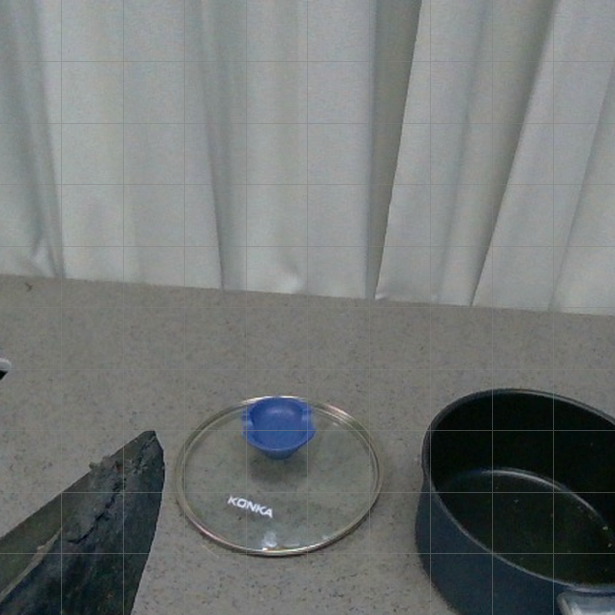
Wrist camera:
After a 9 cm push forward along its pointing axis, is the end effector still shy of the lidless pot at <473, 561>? yep
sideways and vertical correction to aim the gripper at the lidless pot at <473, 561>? right: 6.7 cm / down: 20.9 cm
